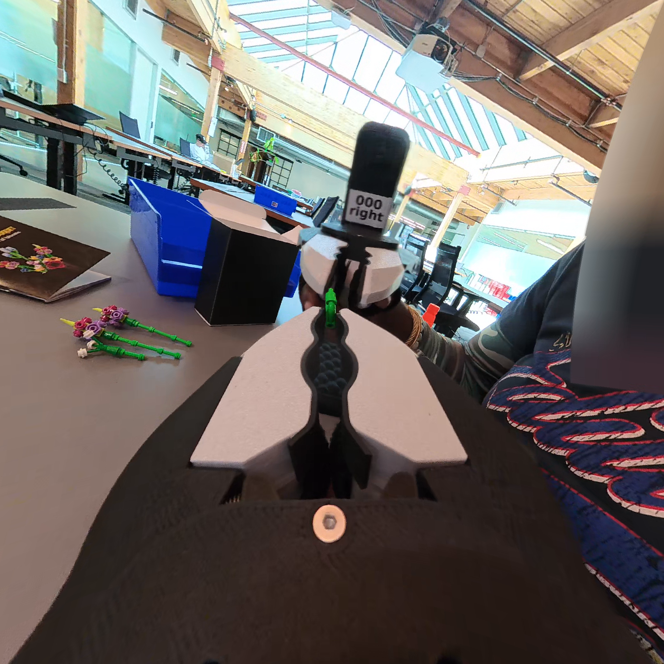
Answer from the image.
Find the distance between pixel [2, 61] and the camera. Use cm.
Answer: 356.6 centimetres
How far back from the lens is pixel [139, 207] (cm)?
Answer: 41.6 centimetres
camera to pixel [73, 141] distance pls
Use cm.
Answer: 212.6 centimetres
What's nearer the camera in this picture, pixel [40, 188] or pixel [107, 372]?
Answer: Pixel [107, 372]
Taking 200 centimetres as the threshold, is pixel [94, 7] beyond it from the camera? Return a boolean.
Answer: True
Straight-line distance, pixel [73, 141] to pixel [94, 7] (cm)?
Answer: 424.0 centimetres
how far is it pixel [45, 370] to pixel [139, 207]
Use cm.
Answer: 31.2 centimetres
